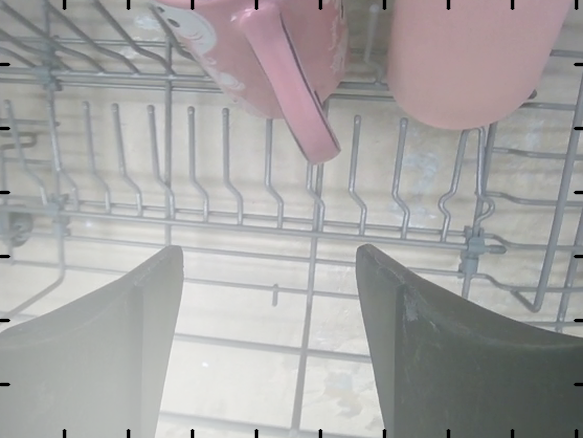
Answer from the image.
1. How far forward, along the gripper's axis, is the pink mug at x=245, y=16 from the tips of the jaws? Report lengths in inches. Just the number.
2.8
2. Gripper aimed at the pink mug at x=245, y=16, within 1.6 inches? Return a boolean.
False
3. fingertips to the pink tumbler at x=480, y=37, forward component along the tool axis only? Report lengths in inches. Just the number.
3.5
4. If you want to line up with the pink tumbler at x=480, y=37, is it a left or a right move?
right
